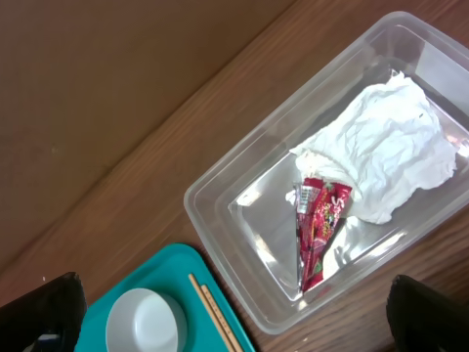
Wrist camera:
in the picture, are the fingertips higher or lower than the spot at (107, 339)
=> higher
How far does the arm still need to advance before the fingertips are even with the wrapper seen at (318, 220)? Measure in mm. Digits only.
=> 236
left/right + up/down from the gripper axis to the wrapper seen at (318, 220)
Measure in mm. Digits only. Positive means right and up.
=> (+93, -126)
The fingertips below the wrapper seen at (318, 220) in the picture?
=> yes
